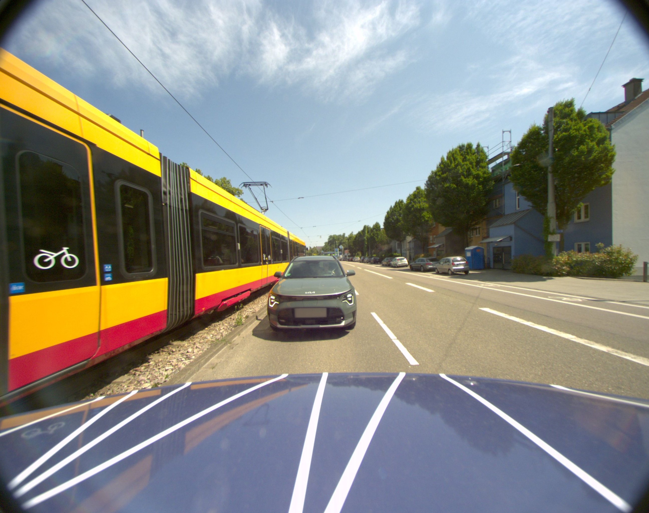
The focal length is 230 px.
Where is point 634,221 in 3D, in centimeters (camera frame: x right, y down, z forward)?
(1936, -238, 1431)

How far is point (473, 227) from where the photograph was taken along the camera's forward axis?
2520 centimetres

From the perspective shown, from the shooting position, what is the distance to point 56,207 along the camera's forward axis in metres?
2.23

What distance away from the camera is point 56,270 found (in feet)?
7.59

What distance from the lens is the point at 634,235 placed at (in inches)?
564

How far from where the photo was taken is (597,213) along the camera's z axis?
15.1 m

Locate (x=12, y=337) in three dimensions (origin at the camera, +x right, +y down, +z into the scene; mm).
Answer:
(-2592, 648, 1884)

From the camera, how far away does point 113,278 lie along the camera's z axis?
2.86 metres

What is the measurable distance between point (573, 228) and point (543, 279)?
20.9 ft

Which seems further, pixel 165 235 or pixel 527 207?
pixel 527 207

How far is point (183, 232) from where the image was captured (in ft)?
14.2

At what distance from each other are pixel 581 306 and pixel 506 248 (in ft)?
48.1

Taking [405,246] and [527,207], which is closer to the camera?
[527,207]

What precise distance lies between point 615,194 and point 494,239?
7.27 m

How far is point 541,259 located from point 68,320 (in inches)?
840

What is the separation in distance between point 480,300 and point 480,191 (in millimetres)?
19023

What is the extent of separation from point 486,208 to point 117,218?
91.8 ft

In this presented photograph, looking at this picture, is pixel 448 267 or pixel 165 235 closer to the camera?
pixel 165 235

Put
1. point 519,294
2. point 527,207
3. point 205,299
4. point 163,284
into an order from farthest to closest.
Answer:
1. point 527,207
2. point 519,294
3. point 205,299
4. point 163,284

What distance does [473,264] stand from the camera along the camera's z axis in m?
21.4

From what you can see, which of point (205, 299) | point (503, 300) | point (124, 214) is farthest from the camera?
point (503, 300)

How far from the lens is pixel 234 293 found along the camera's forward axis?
6368 millimetres

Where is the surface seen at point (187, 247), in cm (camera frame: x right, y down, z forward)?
(-263, -22, 434)
